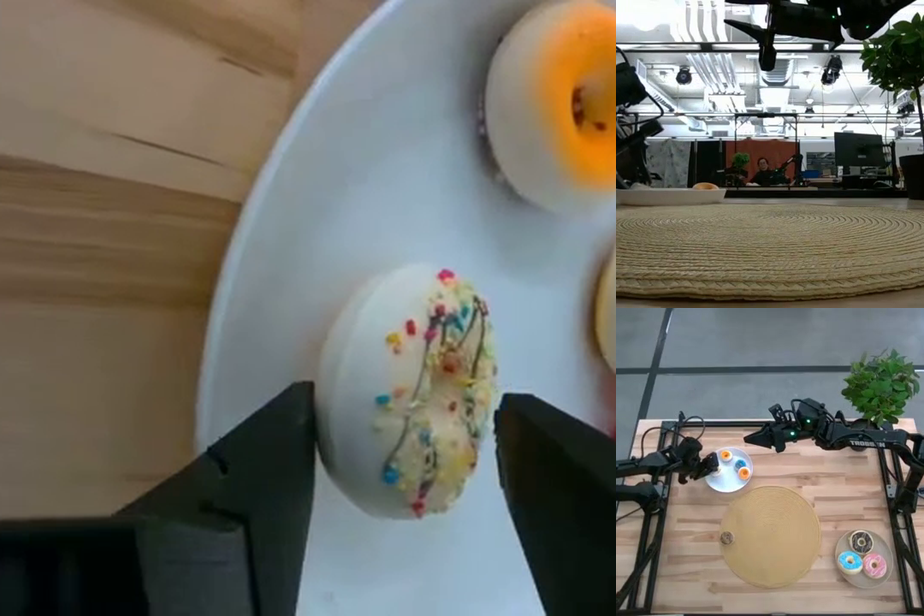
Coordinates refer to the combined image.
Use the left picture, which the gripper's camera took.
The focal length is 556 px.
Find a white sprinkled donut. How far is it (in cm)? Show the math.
Position in the image: (412, 389)
Edges: (399, 269), (416, 517)
Span in pixels = sqrt((416 - 399)^2 + (517 - 269)^2) = 249 px
Real span ≈ 4.4 cm
Distance = focal length * real span / span in pixels = 556 * 4.4 / 249 = 9.8 cm
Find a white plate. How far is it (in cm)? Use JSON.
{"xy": [325, 205], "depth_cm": 10.5}
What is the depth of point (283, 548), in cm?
7.7
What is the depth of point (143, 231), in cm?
9.5
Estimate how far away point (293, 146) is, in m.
0.083
